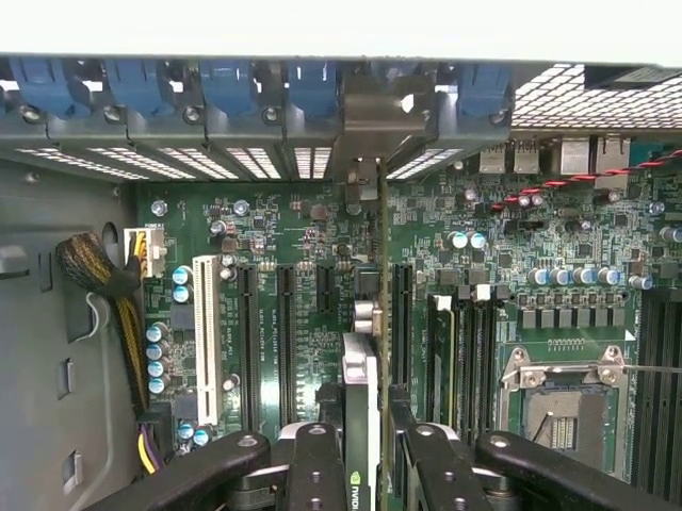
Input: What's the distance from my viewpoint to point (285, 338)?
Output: ~0.226 meters
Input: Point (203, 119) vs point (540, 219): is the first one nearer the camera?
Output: Yes
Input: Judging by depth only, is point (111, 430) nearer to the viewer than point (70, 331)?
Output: No
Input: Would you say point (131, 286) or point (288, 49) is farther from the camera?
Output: Point (131, 286)
